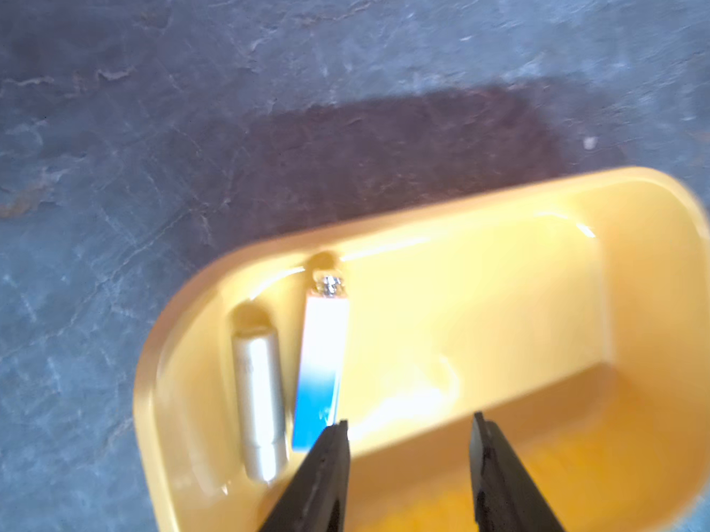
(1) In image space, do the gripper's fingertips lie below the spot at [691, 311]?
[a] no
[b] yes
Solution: [b] yes
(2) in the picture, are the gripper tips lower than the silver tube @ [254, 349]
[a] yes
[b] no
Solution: [a] yes
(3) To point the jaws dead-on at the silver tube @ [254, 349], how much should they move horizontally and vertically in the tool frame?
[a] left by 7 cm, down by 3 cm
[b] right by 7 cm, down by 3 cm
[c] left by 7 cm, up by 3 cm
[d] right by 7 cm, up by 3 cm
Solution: [a] left by 7 cm, down by 3 cm
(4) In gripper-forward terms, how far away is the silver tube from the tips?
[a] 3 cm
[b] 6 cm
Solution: [b] 6 cm
